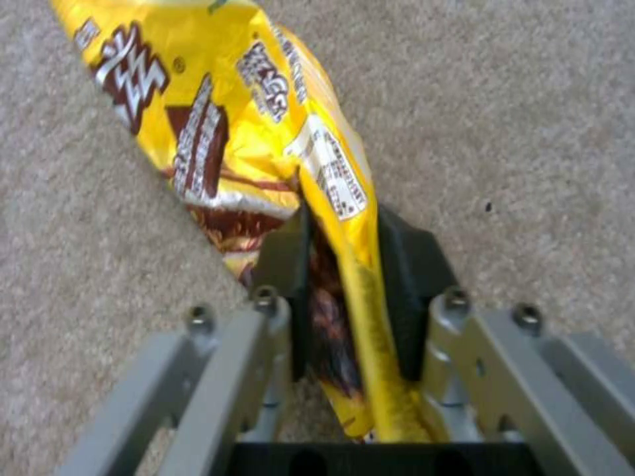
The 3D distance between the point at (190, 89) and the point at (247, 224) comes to 4.8 cm.
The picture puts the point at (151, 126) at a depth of 13.1 cm.
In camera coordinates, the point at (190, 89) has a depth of 13.2 cm.
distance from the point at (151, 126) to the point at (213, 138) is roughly 2.6 cm
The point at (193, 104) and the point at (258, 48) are 3.2 cm apart.
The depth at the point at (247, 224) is 12.8 cm.
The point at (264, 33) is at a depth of 13.0 cm.
